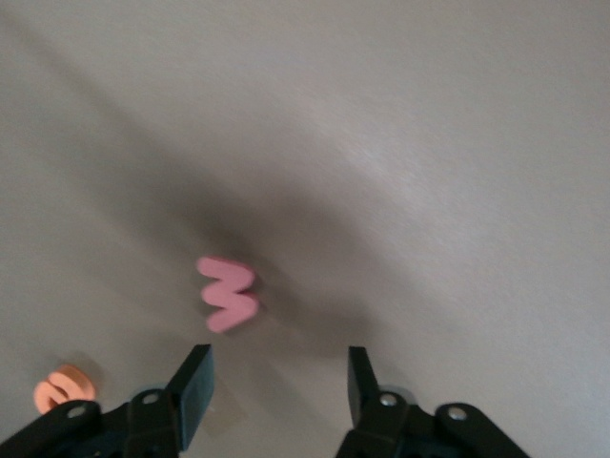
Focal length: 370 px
Of the spot at pixel column 493, row 64 and the spot at pixel column 206, row 421, the lower depth value goes to the spot at pixel column 493, row 64.
The spot at pixel column 592, row 295 lies at a distance from the spot at pixel column 518, row 153 of about 77 millimeters.
The spot at pixel column 518, row 153 lies at roughly 167 millimeters from the camera.
